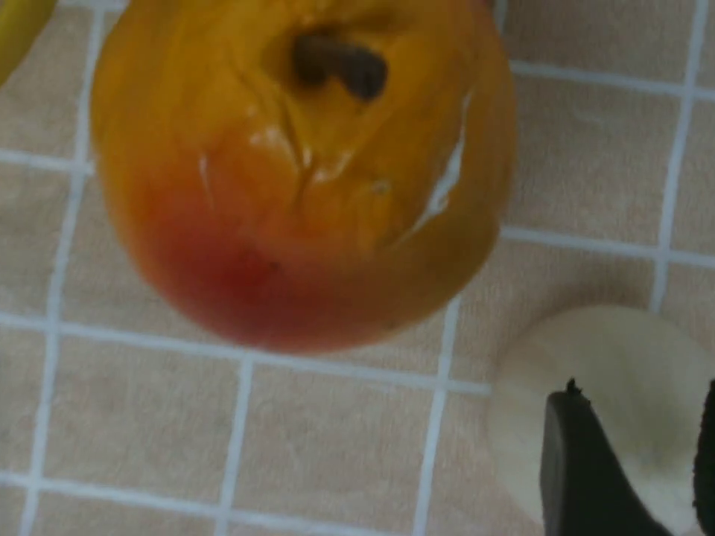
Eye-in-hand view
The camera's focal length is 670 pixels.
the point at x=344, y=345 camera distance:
12.6 centimetres
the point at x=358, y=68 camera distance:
8.9 centimetres
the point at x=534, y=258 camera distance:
17.6 centimetres
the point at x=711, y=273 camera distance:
17.5 centimetres
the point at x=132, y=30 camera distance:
11.5 centimetres
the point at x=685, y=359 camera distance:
17.3 centimetres
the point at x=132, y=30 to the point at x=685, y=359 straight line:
14.9 centimetres
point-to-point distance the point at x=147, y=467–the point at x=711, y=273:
15.6 centimetres
